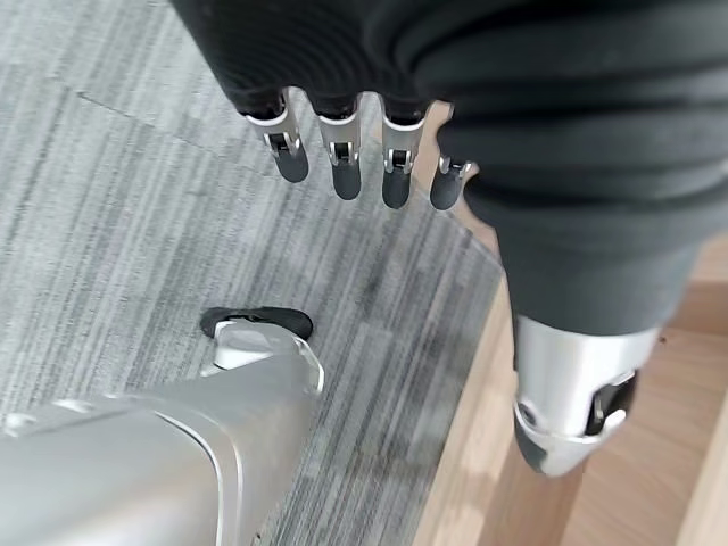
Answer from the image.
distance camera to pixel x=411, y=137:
146 mm
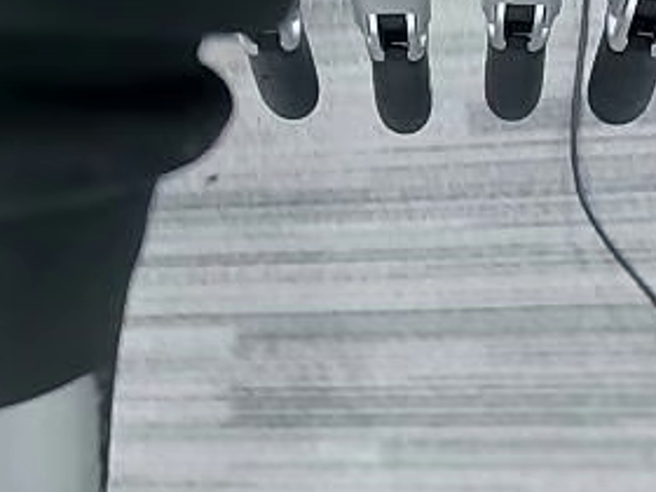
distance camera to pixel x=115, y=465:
650 mm
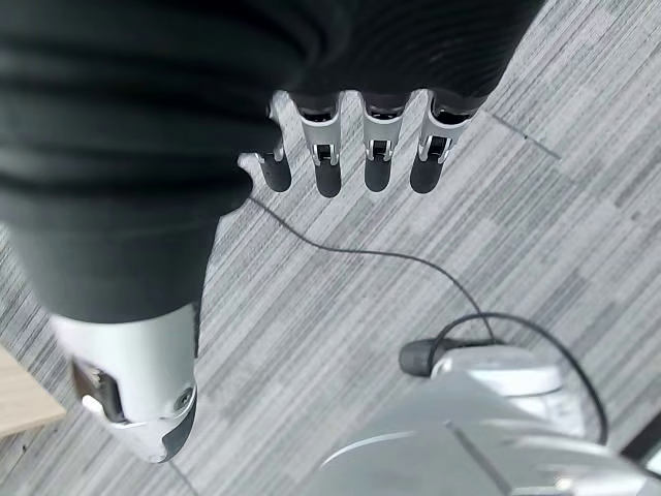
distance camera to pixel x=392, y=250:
605 mm
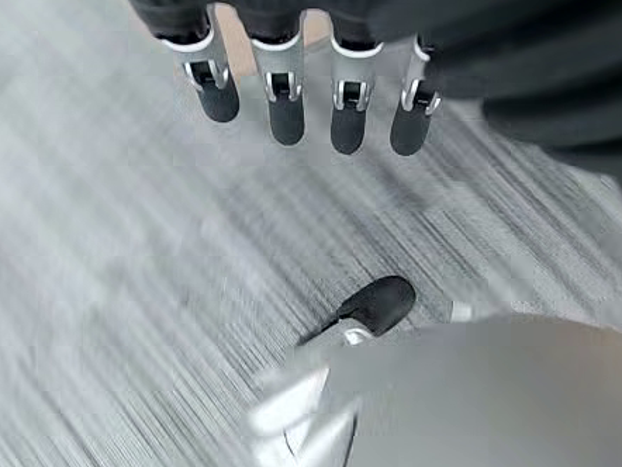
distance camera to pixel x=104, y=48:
694 mm
